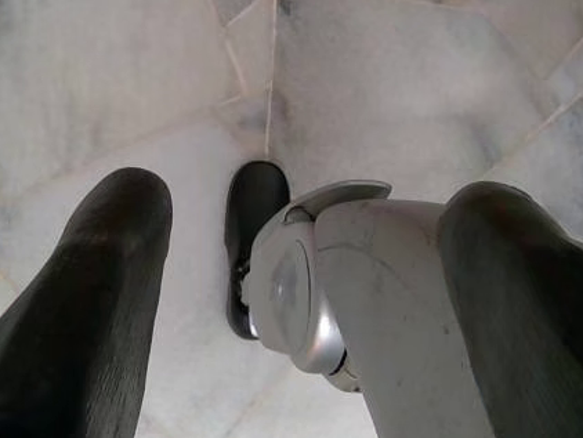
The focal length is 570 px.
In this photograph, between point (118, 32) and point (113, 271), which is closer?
point (113, 271)

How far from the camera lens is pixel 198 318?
0.64m

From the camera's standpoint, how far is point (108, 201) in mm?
89

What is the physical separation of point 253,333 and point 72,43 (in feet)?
1.23

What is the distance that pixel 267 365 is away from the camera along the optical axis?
0.65 meters

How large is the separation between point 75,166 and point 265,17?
26.8cm

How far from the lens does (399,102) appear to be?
0.65m

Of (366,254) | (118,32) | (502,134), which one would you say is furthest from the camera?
(502,134)

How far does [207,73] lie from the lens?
2.033 feet

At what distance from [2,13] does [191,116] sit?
0.23m

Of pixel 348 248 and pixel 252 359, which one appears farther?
pixel 252 359

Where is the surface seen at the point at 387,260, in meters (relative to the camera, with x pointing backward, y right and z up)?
(-0.199, 0.033, -0.014)

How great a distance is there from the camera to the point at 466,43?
0.66 meters

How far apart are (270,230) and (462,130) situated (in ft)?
1.18

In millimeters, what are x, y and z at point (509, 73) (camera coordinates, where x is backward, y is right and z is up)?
(-667, 255, 170)

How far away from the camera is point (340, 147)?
0.65 metres

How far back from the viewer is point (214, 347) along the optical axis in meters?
0.64

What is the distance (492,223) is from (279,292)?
0.26 m

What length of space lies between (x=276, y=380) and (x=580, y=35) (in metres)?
0.54

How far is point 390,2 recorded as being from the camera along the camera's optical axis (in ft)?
2.10

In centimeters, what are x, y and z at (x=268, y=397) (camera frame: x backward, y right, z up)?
(-65.1, -2.6, -20.2)

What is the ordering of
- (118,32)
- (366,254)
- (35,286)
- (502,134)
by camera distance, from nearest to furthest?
(35,286) < (366,254) < (118,32) < (502,134)

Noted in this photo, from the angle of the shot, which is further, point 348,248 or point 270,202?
point 270,202
